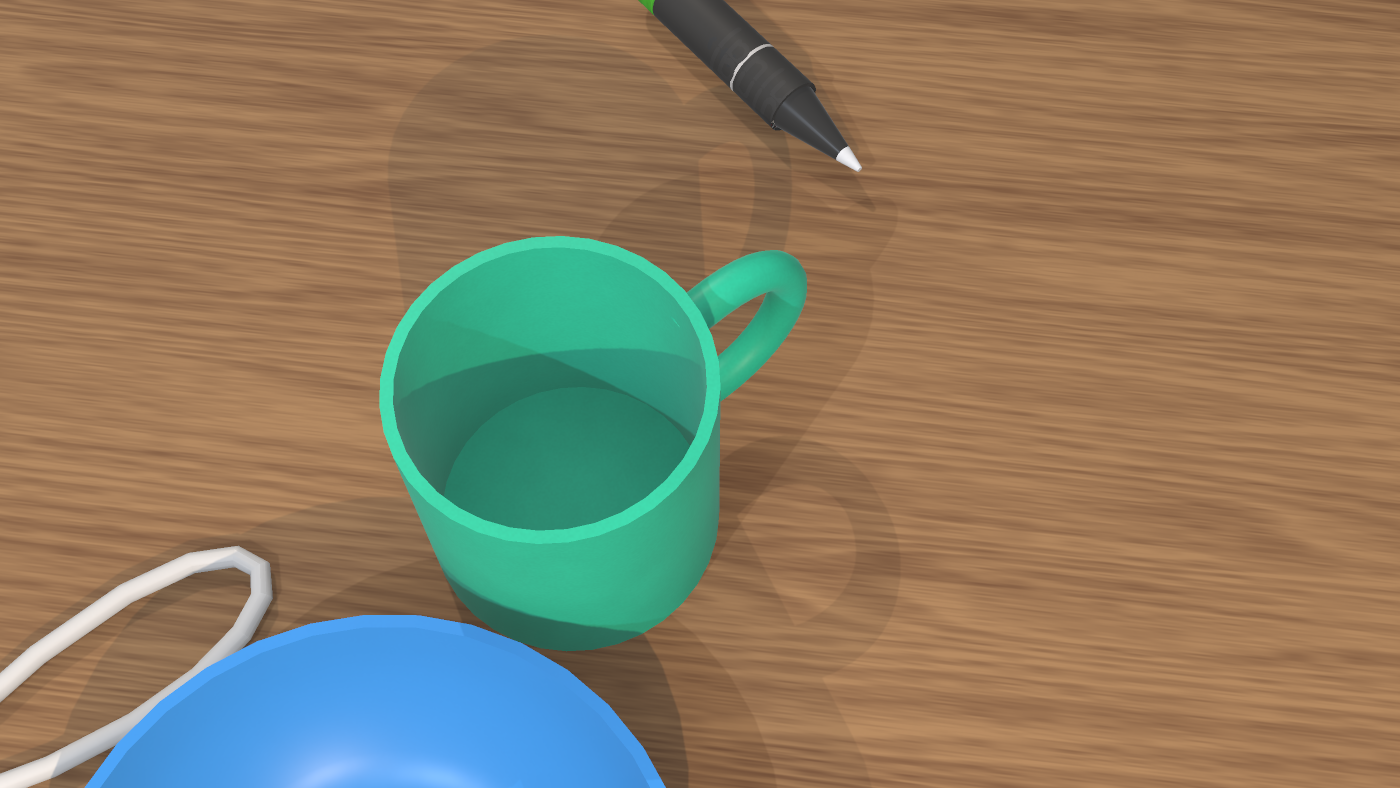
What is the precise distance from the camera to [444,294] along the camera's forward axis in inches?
15.00

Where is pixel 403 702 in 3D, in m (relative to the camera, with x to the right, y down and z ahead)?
(-0.071, 0.073, 0.400)

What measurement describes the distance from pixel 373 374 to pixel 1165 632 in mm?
219

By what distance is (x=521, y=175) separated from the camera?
484 millimetres

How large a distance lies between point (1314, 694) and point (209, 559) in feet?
0.918

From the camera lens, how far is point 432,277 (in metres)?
0.469

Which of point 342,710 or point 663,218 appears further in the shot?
point 663,218

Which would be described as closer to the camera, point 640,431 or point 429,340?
point 429,340

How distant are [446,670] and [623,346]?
9.1 centimetres

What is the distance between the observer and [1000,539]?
0.435 metres

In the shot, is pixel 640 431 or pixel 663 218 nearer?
pixel 640 431

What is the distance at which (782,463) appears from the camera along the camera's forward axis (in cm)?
44.5

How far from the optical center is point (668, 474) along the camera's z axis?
0.439m

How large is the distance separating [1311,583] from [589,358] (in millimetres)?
194

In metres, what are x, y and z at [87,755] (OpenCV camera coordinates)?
(-0.149, 0.088, 0.408)

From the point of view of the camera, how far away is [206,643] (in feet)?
1.393

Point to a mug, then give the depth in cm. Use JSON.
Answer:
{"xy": [574, 428], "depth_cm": 44.5}

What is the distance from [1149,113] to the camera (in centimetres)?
49.1
